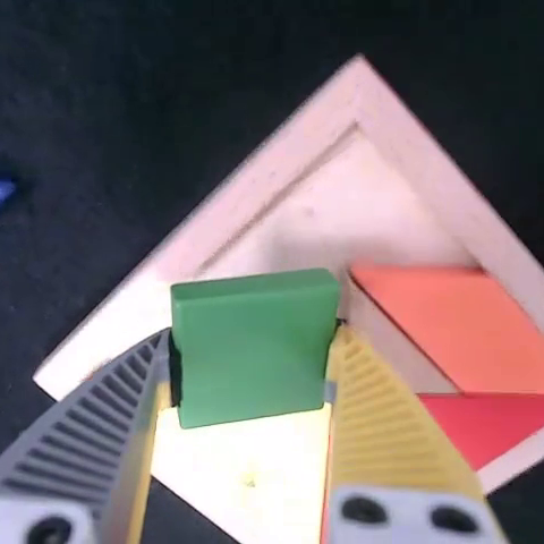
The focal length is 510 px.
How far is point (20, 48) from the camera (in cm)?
12.2
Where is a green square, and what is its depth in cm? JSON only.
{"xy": [254, 364], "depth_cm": 12.0}
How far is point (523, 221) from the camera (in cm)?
13.0
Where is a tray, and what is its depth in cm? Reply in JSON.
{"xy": [207, 244], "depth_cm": 13.3}
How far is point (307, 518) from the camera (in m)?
0.16
